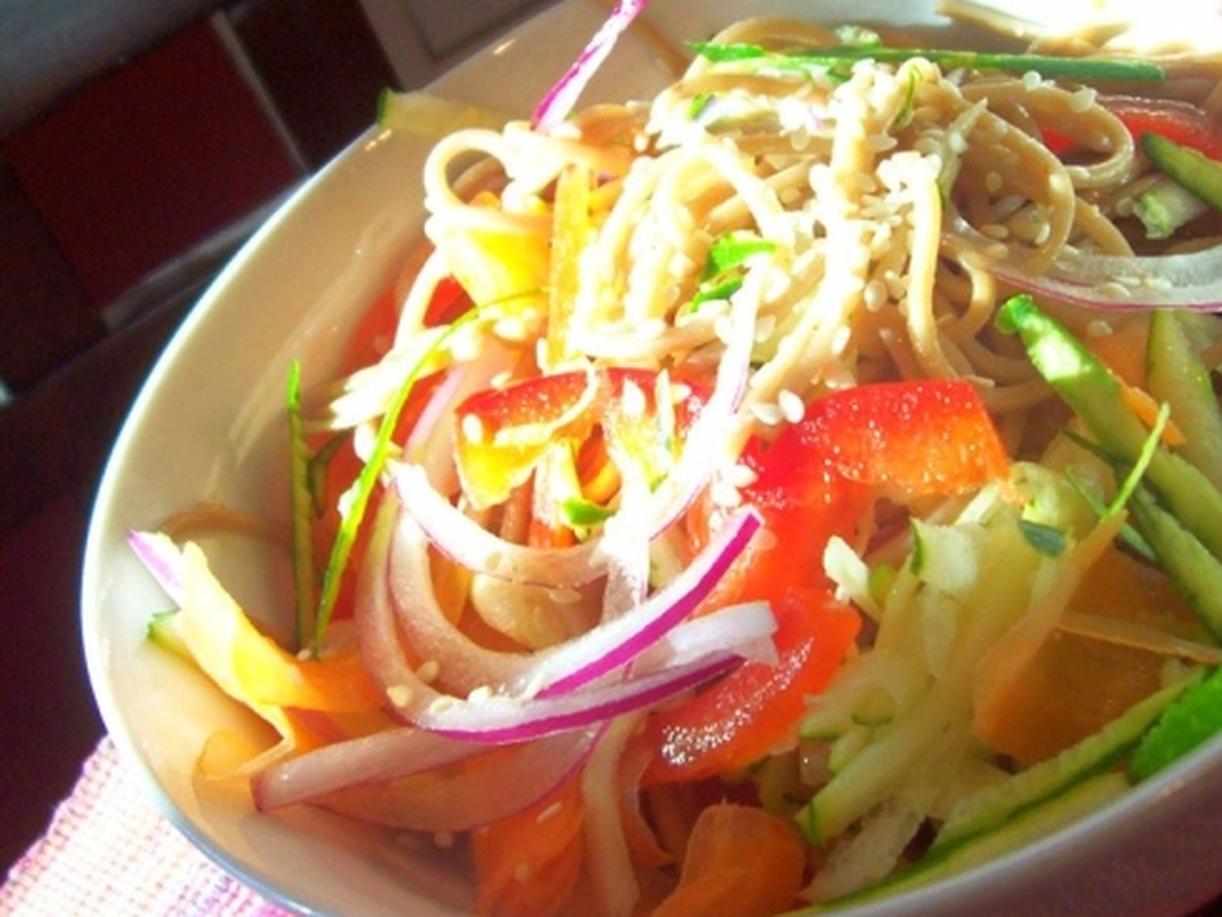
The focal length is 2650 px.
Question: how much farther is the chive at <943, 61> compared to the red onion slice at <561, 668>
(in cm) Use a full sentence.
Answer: The depth of the chive at <943, 61> exceeds that of the red onion slice at <561, 668> by 5.6 cm.

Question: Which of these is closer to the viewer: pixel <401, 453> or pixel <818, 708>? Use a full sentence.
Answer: Of pixel <401, 453> and pixel <818, 708>, the camera is closer to pixel <818, 708>.

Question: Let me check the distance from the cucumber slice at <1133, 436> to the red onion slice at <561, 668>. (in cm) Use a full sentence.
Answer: The Euclidean distance from the cucumber slice at <1133, 436> to the red onion slice at <561, 668> measures 7.6 cm.

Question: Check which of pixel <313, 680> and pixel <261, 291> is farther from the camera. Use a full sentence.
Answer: Comparing pixel <313, 680> with pixel <261, 291>, the object at greater depth is pixel <261, 291>.

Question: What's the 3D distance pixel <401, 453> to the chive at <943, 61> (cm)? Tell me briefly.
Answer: Straight-line distance, pixel <401, 453> to the chive at <943, 61>: 9.6 cm.

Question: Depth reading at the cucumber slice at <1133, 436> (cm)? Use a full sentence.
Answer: From the lens, the cucumber slice at <1133, 436> is about 32.4 cm away.

